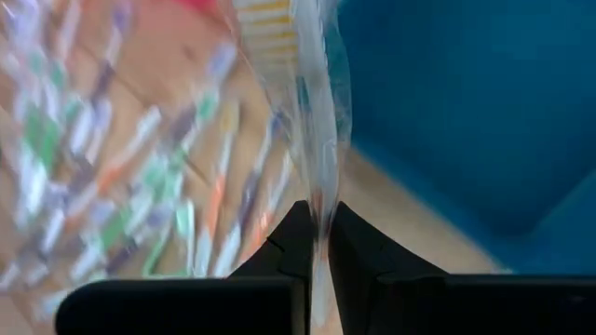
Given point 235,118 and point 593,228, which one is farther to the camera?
point 235,118

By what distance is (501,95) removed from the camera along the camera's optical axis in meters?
0.20

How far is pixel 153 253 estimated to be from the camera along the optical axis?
29.4 cm

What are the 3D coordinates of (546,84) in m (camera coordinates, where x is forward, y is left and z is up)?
(0.193, -0.161, 0.054)

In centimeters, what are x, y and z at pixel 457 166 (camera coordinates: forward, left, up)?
(20.9, -11.1, 0.1)

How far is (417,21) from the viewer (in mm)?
220

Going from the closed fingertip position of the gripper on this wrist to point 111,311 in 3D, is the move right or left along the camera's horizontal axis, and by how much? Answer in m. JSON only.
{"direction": "left", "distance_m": 0.033}

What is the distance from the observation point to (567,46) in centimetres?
18.9

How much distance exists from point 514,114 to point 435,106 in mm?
49

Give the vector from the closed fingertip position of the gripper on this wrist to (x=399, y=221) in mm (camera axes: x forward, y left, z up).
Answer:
(114, -65, -22)

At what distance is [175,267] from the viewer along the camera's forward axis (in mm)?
284

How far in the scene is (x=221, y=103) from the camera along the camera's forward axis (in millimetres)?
277

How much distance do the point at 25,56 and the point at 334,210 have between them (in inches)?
18.54

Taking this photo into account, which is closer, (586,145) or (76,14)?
(586,145)

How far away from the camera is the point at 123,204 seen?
0.31 metres

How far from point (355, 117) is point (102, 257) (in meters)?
0.29

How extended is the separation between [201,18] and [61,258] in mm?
307

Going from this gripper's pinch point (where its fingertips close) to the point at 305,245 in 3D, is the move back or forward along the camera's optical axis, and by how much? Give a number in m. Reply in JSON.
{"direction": "back", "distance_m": 0.037}

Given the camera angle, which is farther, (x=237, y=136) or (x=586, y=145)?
(x=237, y=136)

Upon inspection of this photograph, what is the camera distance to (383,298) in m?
0.06

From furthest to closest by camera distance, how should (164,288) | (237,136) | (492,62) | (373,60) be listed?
(237,136)
(373,60)
(492,62)
(164,288)

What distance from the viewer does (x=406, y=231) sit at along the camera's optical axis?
0.22 m

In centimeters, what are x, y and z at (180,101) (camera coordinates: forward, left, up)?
(29.4, 11.3, 6.4)

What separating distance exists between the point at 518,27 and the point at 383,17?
0.09 meters

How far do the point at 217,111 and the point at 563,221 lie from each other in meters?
0.27

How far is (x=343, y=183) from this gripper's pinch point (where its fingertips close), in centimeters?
13.2

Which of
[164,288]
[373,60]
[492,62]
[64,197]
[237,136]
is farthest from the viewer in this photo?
[64,197]
